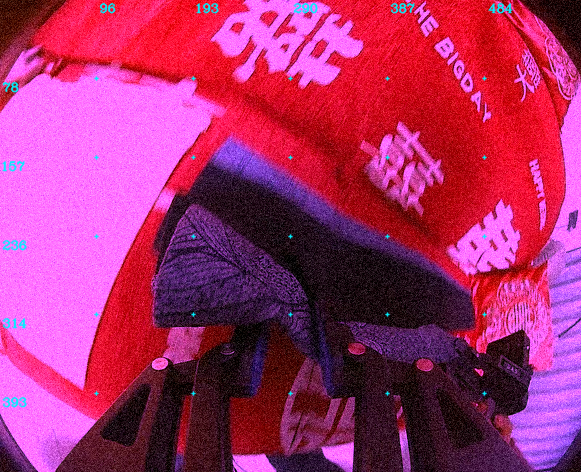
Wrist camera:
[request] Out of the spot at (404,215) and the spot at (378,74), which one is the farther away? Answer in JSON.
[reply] {"answer": "spot at (404,215)"}
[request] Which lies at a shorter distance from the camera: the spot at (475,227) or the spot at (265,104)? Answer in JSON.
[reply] {"answer": "spot at (265,104)"}
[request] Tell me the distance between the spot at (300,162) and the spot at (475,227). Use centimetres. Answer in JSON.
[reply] {"answer_cm": 48.4}
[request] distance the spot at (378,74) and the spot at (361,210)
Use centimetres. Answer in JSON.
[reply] {"answer_cm": 24.6}
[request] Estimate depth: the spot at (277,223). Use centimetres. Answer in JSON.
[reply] {"answer_cm": 27.1}
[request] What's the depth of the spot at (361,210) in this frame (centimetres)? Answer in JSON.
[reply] {"answer_cm": 40.2}
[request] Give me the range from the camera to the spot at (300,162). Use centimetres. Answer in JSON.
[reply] {"answer_cm": 35.2}
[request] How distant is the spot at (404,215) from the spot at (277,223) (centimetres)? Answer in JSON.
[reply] {"answer_cm": 31.0}
